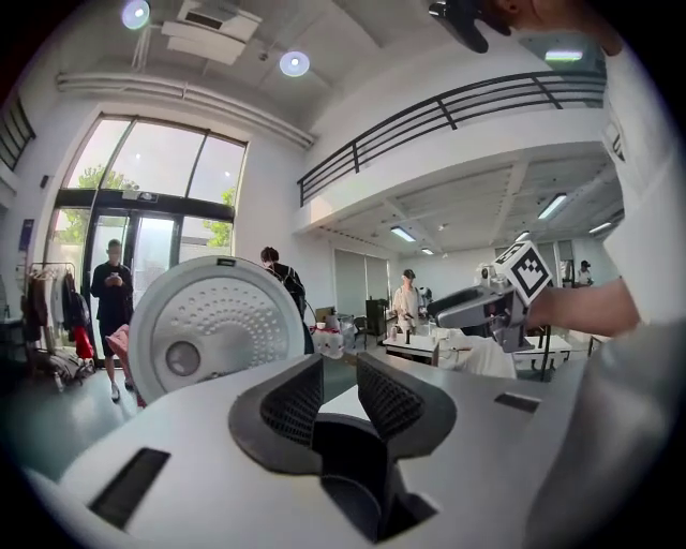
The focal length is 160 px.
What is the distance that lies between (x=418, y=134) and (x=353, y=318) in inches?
145.54

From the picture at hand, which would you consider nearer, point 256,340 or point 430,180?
point 256,340

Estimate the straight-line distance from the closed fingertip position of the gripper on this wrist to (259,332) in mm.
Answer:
201

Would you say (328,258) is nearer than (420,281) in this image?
Yes

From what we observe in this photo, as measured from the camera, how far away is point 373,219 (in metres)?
3.335

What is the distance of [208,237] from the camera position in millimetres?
2357

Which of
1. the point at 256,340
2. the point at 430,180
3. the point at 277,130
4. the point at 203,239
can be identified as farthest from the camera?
the point at 277,130

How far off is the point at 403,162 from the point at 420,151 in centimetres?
24.1

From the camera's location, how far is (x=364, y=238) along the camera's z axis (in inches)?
186.50

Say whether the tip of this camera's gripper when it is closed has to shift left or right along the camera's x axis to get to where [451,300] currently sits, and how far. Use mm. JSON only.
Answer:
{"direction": "right", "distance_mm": 194}

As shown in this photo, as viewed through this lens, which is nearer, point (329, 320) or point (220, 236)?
point (220, 236)

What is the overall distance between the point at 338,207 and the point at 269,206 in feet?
4.968

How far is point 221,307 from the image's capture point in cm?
20.3

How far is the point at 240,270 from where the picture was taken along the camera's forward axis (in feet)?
0.738

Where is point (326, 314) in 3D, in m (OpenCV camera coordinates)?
(-0.275, 0.942, 3.751)

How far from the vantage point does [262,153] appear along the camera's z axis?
2.837 metres

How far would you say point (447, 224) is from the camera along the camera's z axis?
138.21 inches

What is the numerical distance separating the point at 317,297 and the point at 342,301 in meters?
0.885

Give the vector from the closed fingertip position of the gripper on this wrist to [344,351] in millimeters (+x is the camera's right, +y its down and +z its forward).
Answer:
(130, 1557, 3114)

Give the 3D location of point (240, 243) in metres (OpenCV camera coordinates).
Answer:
(-1.686, -0.538, 2.540)

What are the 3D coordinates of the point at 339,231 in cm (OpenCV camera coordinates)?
(3.0, -112.6, 406.3)

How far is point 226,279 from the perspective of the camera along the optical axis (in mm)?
212

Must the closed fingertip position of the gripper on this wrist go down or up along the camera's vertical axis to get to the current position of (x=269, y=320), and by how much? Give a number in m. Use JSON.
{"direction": "down", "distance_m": 0.025}

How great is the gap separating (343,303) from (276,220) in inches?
105.19

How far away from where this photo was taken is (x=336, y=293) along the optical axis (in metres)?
4.130

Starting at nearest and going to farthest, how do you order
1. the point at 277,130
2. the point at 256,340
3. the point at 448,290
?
1. the point at 256,340
2. the point at 277,130
3. the point at 448,290

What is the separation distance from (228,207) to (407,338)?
3.555 m
